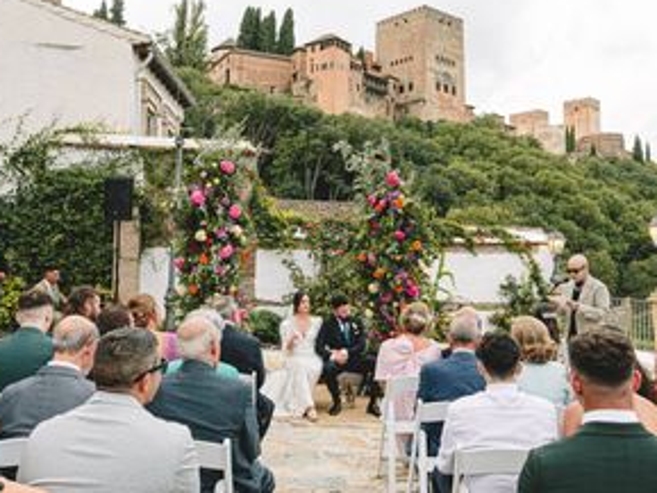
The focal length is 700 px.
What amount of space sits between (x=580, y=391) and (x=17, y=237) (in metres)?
11.0

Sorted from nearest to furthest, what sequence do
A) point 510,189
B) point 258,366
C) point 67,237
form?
1. point 258,366
2. point 67,237
3. point 510,189

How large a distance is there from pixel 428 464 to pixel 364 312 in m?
5.27

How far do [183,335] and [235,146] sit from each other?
699 centimetres

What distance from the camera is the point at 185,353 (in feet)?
12.3

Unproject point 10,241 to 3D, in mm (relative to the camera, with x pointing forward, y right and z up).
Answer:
(11644, -5289, 93)

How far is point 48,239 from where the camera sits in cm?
1163

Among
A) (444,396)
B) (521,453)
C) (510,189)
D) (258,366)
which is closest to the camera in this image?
(521,453)

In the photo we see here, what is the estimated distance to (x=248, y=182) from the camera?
36.2ft

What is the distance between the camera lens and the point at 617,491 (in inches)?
86.9

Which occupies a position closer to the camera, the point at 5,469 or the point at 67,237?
the point at 5,469

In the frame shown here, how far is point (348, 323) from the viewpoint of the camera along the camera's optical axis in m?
8.75

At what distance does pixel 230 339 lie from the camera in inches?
215

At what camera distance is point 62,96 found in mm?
13389

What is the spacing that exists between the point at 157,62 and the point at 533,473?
46.7 feet

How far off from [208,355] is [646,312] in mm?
9495

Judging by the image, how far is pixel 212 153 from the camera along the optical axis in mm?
10155

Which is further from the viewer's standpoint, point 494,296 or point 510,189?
point 510,189

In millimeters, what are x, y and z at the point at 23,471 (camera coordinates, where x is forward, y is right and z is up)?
(2466, -1060, -779)

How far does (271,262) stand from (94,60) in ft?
18.0

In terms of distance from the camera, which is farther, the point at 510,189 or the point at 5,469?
the point at 510,189

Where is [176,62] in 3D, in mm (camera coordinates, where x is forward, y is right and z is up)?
(43287, -9506, 11535)

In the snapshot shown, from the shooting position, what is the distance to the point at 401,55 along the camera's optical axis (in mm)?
74988
